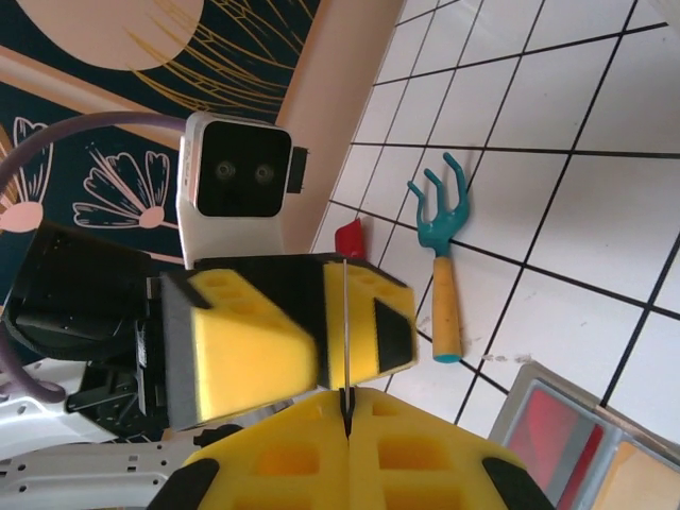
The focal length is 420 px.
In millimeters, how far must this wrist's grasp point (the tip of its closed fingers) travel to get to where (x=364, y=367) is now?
54

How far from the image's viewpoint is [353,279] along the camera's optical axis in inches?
6.66

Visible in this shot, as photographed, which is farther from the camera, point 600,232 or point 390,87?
point 390,87

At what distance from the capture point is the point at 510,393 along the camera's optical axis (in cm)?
32.9

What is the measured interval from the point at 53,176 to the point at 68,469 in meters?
0.410

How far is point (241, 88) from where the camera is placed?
673mm

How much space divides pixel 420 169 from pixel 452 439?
0.473m

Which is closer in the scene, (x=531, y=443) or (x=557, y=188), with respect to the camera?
(x=531, y=443)

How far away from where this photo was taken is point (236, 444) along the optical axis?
6.8 cm

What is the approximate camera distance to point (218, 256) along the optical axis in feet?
0.635

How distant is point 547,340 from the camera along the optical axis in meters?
0.316

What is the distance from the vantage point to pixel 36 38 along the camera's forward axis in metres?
0.555

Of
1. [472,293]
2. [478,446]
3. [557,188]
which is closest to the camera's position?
[478,446]

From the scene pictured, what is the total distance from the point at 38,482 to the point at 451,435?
0.449 m

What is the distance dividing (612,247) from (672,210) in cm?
4.1

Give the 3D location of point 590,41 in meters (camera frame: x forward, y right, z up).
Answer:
(0.357, 0.216, 0.187)

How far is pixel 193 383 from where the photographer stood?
12.9 cm

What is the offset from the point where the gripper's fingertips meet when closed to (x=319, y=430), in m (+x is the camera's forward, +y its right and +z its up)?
(-0.021, -0.006, 0.005)

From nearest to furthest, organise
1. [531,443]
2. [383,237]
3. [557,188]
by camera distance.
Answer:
[531,443] → [557,188] → [383,237]

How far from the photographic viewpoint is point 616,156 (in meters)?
0.309

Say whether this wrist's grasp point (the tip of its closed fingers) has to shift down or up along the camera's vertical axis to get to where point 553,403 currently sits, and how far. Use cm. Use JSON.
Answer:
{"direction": "down", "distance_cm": 6.6}

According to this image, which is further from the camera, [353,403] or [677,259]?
[677,259]

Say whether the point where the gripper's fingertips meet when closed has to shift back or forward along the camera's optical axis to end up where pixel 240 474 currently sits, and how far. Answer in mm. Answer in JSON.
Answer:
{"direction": "back", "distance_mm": 33}

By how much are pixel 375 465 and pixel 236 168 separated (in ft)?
0.496

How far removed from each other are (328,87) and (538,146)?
0.448 metres

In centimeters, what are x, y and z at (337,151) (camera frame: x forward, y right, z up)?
(72.7, -0.4, 18.7)

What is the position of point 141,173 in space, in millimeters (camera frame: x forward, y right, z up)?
(643, -305, 132)
